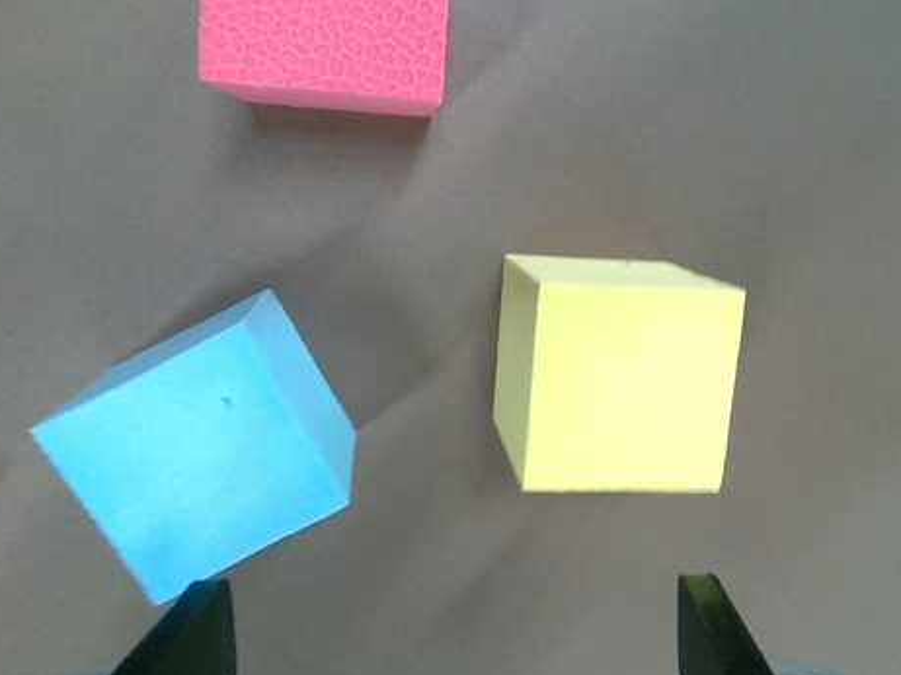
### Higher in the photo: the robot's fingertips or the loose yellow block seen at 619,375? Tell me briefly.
In the photo, the loose yellow block seen at 619,375 appears higher than the robot's fingertips.

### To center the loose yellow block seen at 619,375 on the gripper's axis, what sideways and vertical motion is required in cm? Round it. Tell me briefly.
Just 4 cm right and 4 cm up.

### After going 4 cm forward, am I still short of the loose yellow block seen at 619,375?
Yes

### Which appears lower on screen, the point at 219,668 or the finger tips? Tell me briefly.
In the image, the point at 219,668 appears lower than the finger tips.

